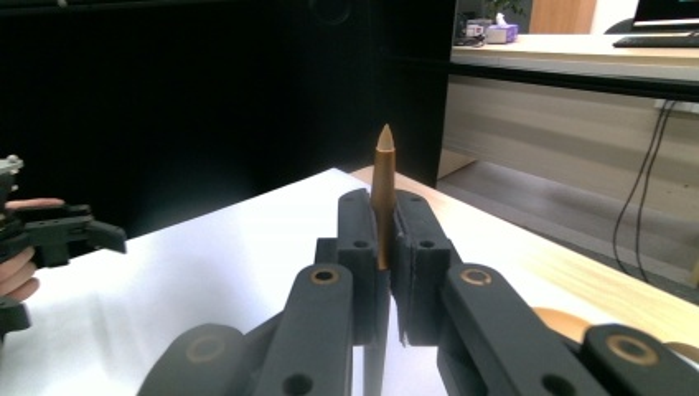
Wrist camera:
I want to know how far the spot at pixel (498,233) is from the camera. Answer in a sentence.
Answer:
Along the camera's viewing axis, the spot at pixel (498,233) is 0.50 m out.
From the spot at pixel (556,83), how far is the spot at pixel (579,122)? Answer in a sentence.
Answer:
A string stretched from the spot at pixel (556,83) to the spot at pixel (579,122) would measure 0.46 m.
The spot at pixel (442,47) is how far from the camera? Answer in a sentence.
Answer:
Along the camera's viewing axis, the spot at pixel (442,47) is 1.29 m out.
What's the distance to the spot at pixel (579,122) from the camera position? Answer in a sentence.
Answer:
The z-distance from the camera to the spot at pixel (579,122) is 1.34 m.
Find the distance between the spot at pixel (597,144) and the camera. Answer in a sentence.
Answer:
Relative to the camera, the spot at pixel (597,144) sits at a depth of 1.31 m.
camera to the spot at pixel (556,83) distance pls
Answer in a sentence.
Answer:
The camera sees the spot at pixel (556,83) at a depth of 0.99 m.
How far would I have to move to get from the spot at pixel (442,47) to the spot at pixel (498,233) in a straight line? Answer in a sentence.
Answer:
A string stretched from the spot at pixel (442,47) to the spot at pixel (498,233) would measure 0.99 m.
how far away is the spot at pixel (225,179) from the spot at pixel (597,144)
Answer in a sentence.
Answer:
The estimated distance from the spot at pixel (225,179) to the spot at pixel (597,144) is 1.36 m.
